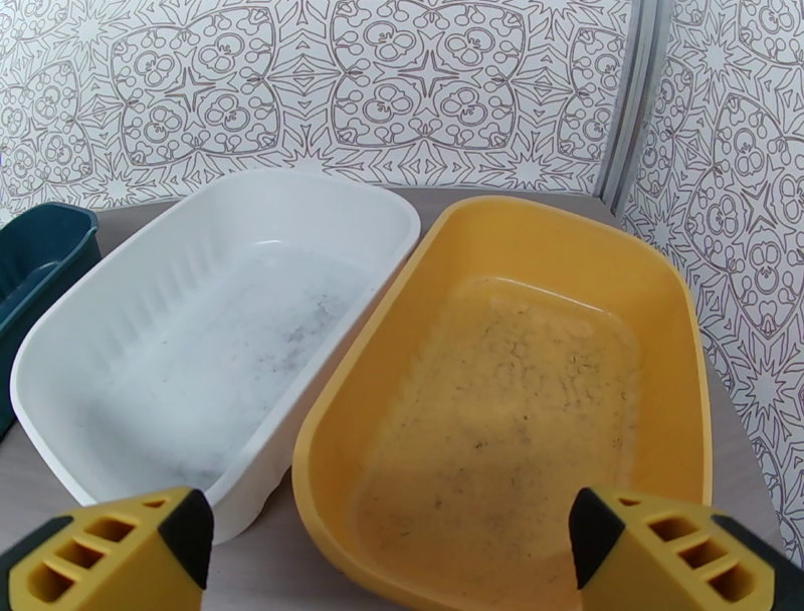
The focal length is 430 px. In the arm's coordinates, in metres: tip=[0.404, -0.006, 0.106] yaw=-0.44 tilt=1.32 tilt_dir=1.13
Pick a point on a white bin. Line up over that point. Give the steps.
White bin: pixel (222, 332)
Spot straight below the gripper: (401, 586)
Gap right in the image ~ -0.112 m
Gap up in the image ~ 0.145 m
Image right, in the arm's axes = (cos(yaw), sin(yaw)) = (cos(-0.44), sin(-0.44)) = (0.905, -0.426)
Image up, in the arm's axes = (-sin(yaw), cos(yaw)) = (0.426, 0.905)
Move = gap right * image right + gap up * image up = -0.112 * (0.905, -0.426) + 0.145 * (0.426, 0.905) = (-0.040, 0.179) m
Target = tip + move = (0.404, -0.006) + (-0.040, 0.179) = (0.364, 0.173) m
Distance to move = sqrt((-0.040)**2 + 0.179**2) = 0.183 m
Lined up to begin with (within 0.02 m)? 0.183 >= 0.02, so no
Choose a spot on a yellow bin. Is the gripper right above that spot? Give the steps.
Yellow bin: pixel (523, 383)
Spot straight below the gripper: (401, 586)
Gap right in the image ~ 0.072 m
Gap up in the image ~ 0.113 m
Image right, in the arm's axes = (cos(yaw), sin(yaw)) = (cos(-0.44), sin(-0.44)) = (0.905, -0.426)
Image up, in the arm's axes = (-sin(yaw), cos(yaw)) = (0.426, 0.905)
Move = gap right * image right + gap up * image up = 0.072 * (0.905, -0.426) + 0.113 * (0.426, 0.905) = (0.113, 0.072) m
Target = tip + move = (0.404, -0.006) + (0.113, 0.072) = (0.517, 0.066) m
Distance to move = sqrt(0.113**2 + 0.072**2) = 0.134 m
Lined up (within 0.02 m)? 0.134 >= 0.02, so no
